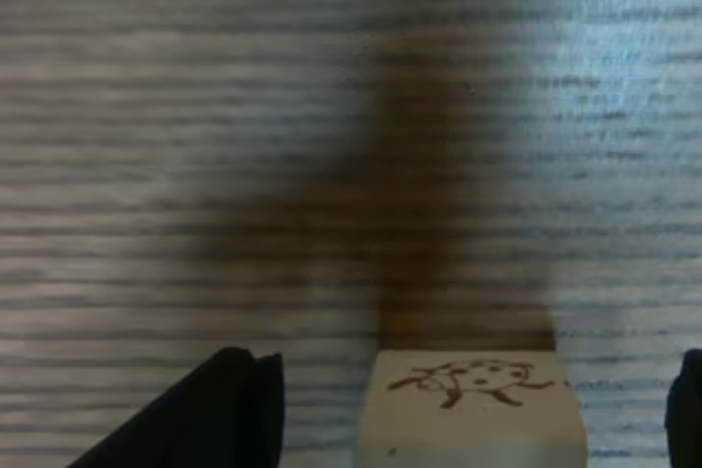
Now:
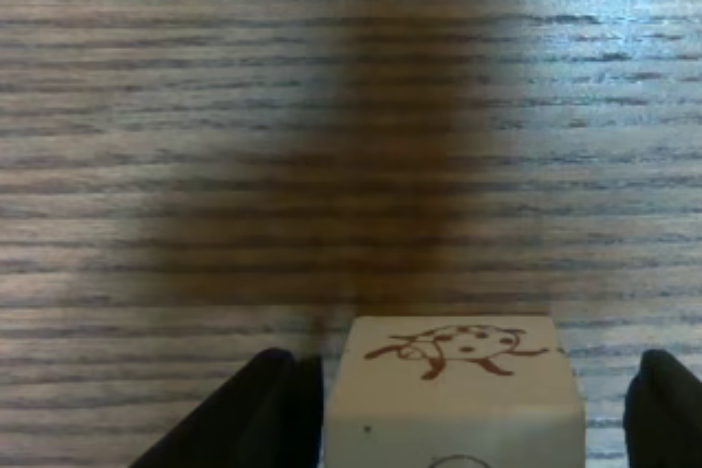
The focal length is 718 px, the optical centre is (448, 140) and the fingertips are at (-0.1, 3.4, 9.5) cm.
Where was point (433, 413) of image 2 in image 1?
[450, 438]
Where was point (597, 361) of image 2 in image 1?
[601, 394]
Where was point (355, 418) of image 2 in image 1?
[381, 441]
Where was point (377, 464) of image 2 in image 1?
out of view
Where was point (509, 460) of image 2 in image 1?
out of view
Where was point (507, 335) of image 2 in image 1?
[517, 368]
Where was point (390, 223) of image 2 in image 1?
[408, 264]
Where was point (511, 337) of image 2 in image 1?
[521, 370]
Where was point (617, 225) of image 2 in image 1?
[617, 267]
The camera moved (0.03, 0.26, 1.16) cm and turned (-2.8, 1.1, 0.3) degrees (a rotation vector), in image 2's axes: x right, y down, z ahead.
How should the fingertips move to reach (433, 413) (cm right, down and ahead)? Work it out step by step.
In image 1: (450, 438)
Lens distortion: small, but the shift is too small to rely on once the turn is undone
Depth by eye ≈ 8.2 cm
Right of the camera = (x − centre x) × depth ÷ focal length = (433 − 448) × 8.2 ÷ 718 = -0.2 cm
Down from the camera = (y − centre y) × depth ÷ focal length = (413 − 140) × 8.2 ÷ 718 = 3.1 cm
From the fingertips = (right, down, depth) − fingertips = (-0.2, 3.1, 8.2) − (-0.1, 3.4, 9.5) = (-0.1, -0.3, -1.3) cm
If I closed now, would that point be between the fingertips? yes
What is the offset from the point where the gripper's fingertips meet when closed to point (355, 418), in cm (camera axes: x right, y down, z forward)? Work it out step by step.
In image 1: (381, 441)
Lens distortion: small, but the shift is too small to rely on once the turn is undone
Depth by eye ≈ 8.2 cm
Right of the camera = (x − centre x) × depth ÷ focal length = (355 − 448) × 8.2 ÷ 718 = -1.1 cm
Down from the camera = (y − centre y) × depth ÷ focal length = (418 − 140) × 8.2 ÷ 718 = 3.2 cm
From the fingertips = (right, down, depth) − fingertips = (-1.1, 3.2, 8.2) − (-0.1, 3.4, 9.5) = (-1.0, -0.2, -1.3) cm
If I closed now, would that point be between the fingertips? yes
